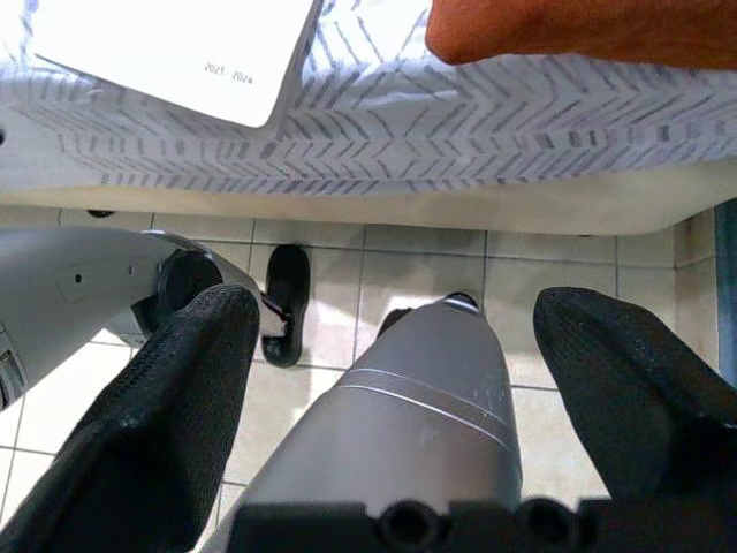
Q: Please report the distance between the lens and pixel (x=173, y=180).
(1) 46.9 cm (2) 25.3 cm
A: (1)
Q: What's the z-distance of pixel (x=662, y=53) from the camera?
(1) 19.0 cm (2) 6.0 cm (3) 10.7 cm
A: (1)
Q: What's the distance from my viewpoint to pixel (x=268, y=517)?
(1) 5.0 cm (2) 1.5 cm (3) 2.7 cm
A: (1)
